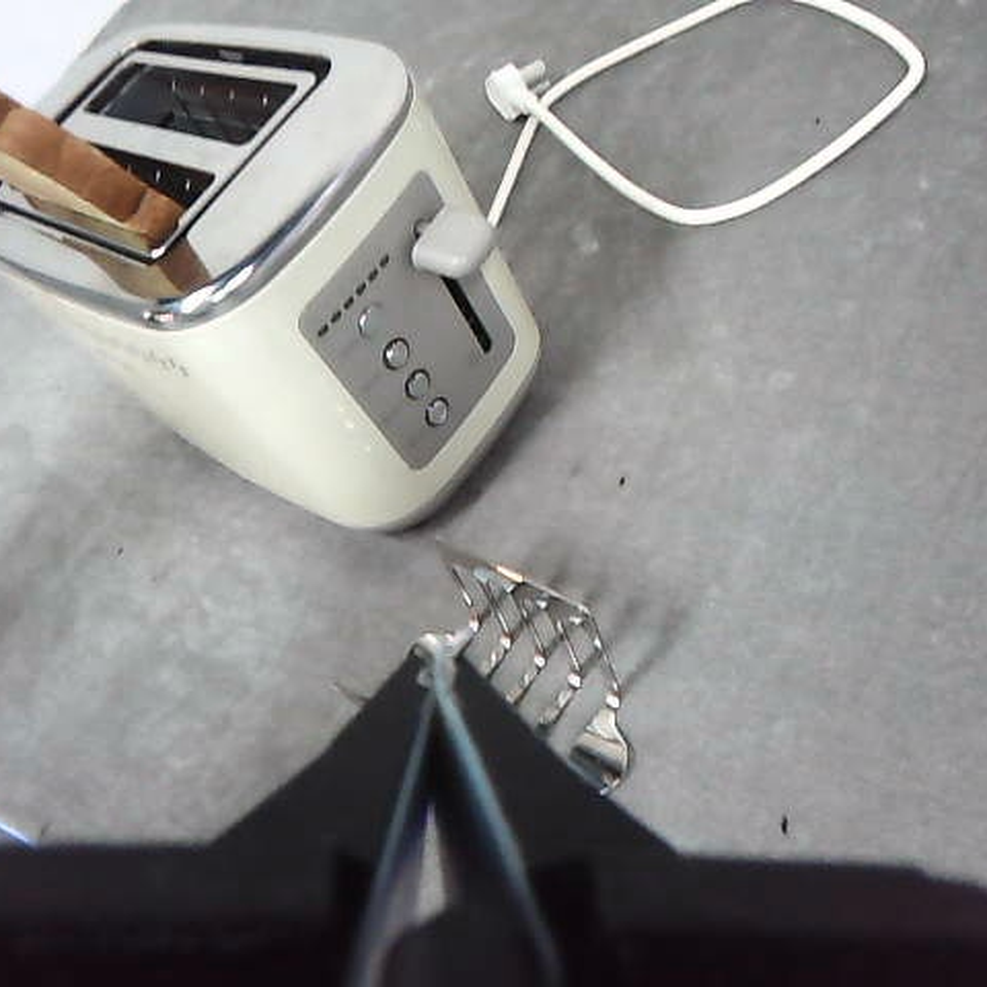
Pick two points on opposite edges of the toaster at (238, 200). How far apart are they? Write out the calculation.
Real size: about 28.9 cm
Edges: (81, 57), (495, 434)
Apparent size = sqrt((495 - 81)^2 + (434 - 57)^2) = 560 px
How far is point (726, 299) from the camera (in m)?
0.46
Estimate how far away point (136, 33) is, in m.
0.47
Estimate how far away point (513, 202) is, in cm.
57.0
